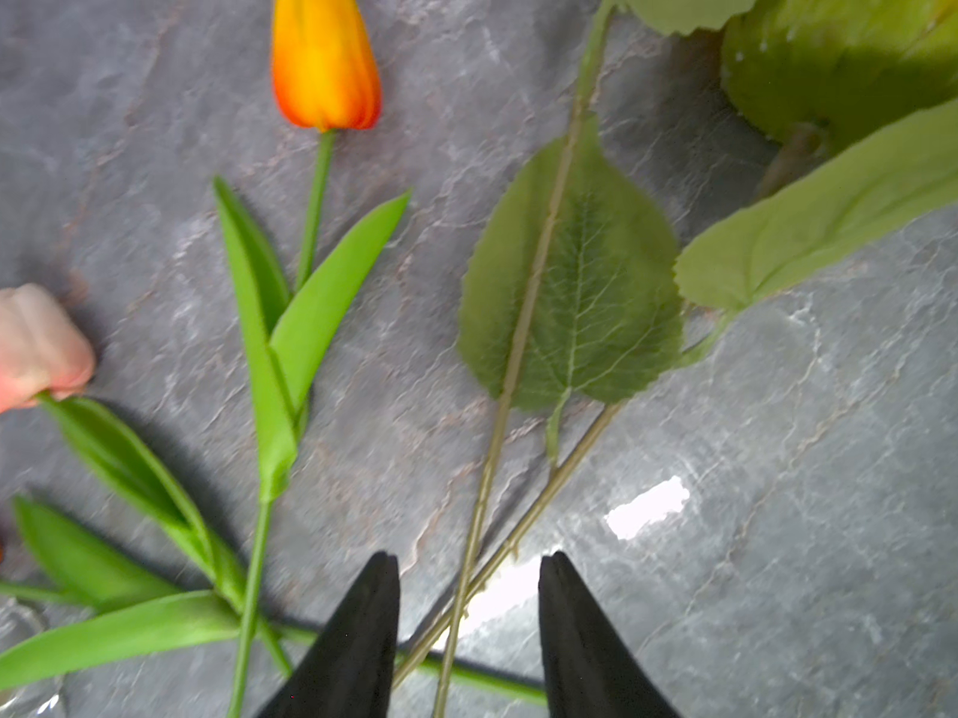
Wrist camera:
Q1. Figure out whether the pink tulip seen at (20, 347) lies left or right of the hand.
A1. Looks like left.

Q2. If the end effector travels 30 mm straight along where it's pointed, does it stop short of the pink tulip seen at (20, 347)? Reply YES or NO.
A2. YES

Q3. Looking through the gripper camera, what's the vertical distance between the gripper's aim line and the pink tulip seen at (20, 347)?
A3. Should be 23 mm up.

